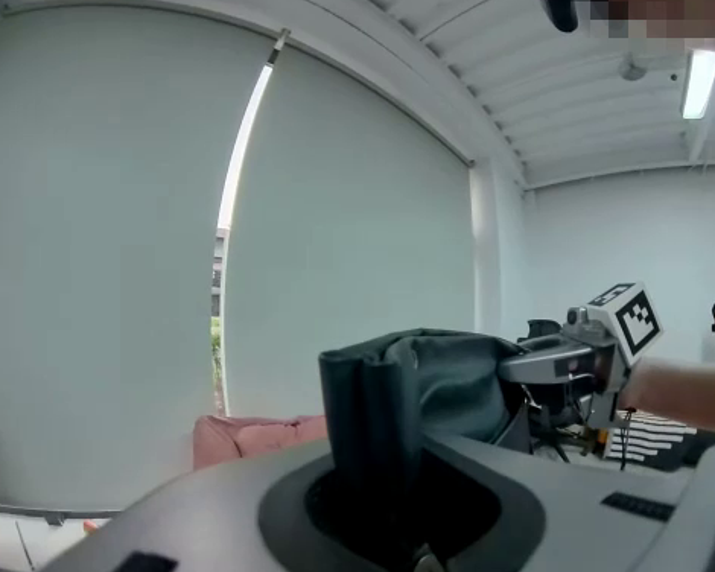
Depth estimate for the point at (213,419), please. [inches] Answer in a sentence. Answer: The estimated depth of the point at (213,419) from the camera is 22.4 inches.
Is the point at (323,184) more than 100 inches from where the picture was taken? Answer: No
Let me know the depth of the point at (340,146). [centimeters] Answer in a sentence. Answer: Relative to the camera, the point at (340,146) sits at a depth of 106.8 centimeters.
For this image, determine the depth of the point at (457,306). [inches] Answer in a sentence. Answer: Relative to the camera, the point at (457,306) sits at a depth of 58.7 inches.
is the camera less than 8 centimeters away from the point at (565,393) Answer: No
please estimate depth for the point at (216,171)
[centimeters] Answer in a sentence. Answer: The depth of the point at (216,171) is 75.5 centimeters.
